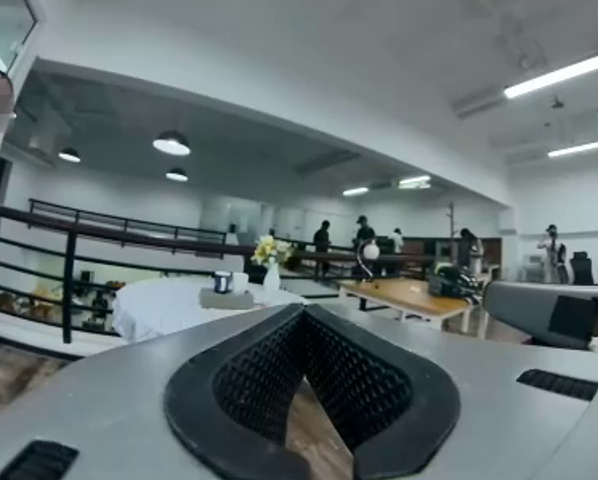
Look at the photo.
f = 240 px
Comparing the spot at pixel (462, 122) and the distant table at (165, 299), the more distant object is the spot at pixel (462, 122).
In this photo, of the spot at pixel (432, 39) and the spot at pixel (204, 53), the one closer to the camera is the spot at pixel (204, 53).
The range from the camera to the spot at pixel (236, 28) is 1.69 meters.
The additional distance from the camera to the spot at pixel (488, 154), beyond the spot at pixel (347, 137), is 1.72 meters.
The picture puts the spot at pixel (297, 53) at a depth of 2.01 meters.
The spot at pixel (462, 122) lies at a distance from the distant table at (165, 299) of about 4.89 meters.
